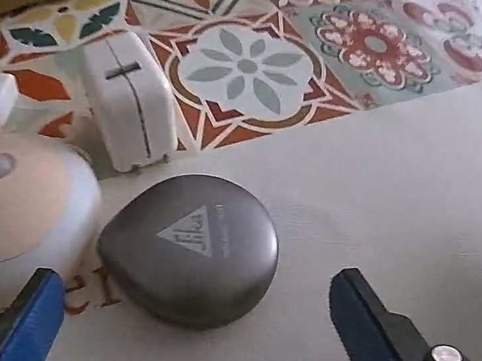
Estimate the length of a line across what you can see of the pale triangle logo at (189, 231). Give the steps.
Actual size ≈ 1.4 cm
Edge pixels: (183, 247), (200, 207)
Size in pixels = sqrt((200 - 183)^2 + (247 - 207)^2) = 43 px
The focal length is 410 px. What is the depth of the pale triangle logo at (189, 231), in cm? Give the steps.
Distance = focal length * actual size / size in pixels = 410 * 1.4 / 43 = 13.3 cm
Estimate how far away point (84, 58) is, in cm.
15.5
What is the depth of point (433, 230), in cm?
15.9
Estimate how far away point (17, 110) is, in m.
0.199
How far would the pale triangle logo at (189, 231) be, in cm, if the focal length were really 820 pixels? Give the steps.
Distance = focal length * actual size / size in pixels = 820 * 1.4 / 43 = 26.7 cm
